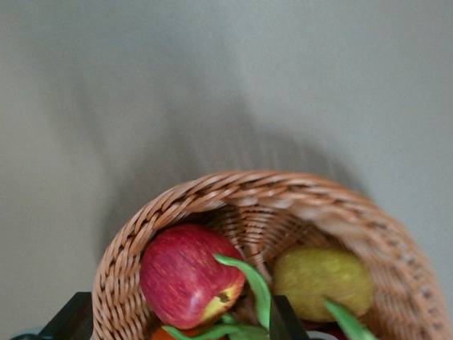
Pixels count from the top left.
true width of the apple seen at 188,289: 70mm.
